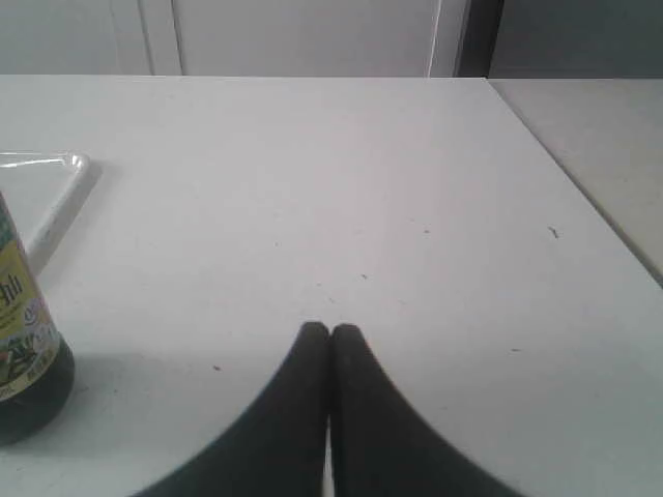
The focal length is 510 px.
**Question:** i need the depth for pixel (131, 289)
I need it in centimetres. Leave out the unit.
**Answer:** 35.4

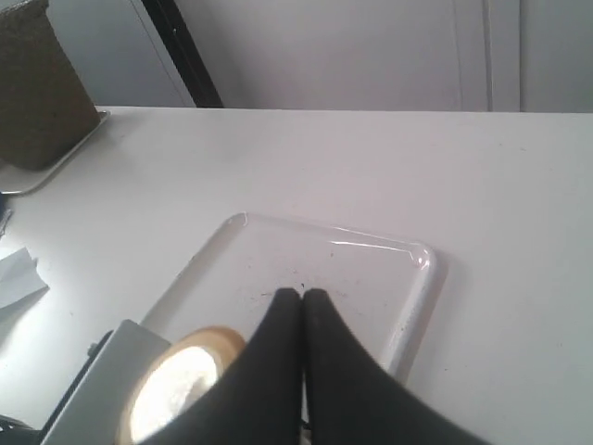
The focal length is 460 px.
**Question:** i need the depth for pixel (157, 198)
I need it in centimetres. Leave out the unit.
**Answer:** 62.6

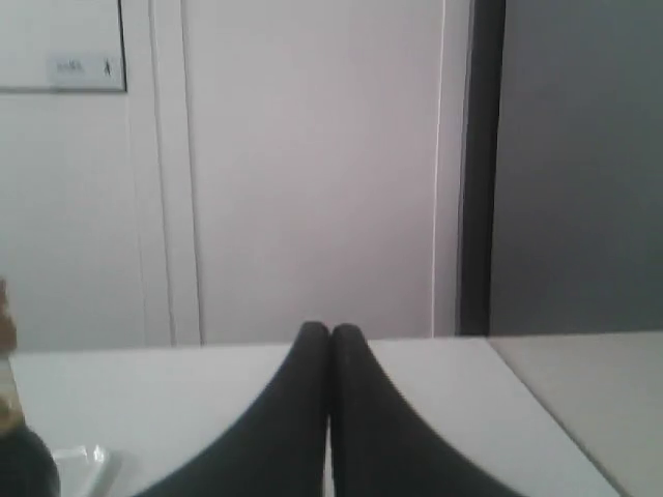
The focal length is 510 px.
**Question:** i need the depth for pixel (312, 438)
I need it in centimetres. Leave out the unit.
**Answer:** 7.2

